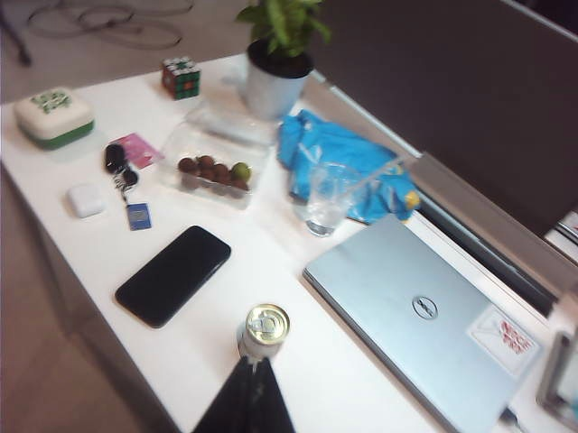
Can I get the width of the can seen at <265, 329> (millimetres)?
50 mm
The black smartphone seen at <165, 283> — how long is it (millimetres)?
162 mm
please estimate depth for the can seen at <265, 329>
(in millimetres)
493 mm
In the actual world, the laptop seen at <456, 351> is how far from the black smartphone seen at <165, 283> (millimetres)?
424 mm
